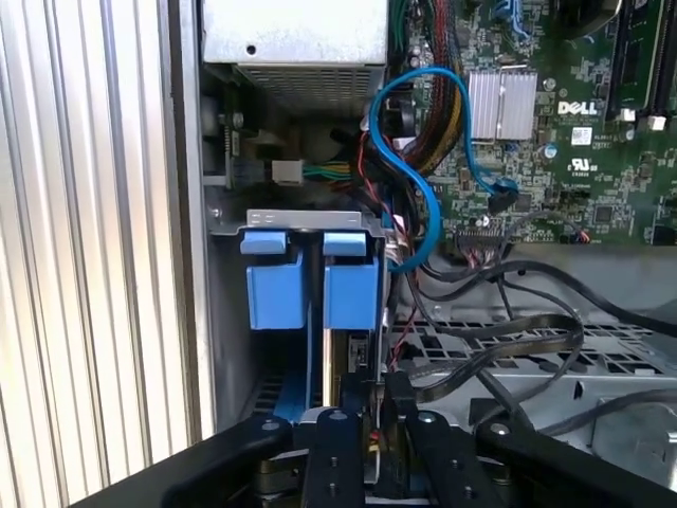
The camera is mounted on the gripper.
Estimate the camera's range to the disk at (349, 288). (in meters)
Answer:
0.165
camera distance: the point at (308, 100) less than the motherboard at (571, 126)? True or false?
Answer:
True.
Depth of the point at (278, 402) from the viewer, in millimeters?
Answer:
237
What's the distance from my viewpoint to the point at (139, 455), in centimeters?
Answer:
36.7
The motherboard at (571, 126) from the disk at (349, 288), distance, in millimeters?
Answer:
214
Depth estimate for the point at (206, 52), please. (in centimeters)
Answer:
14.0
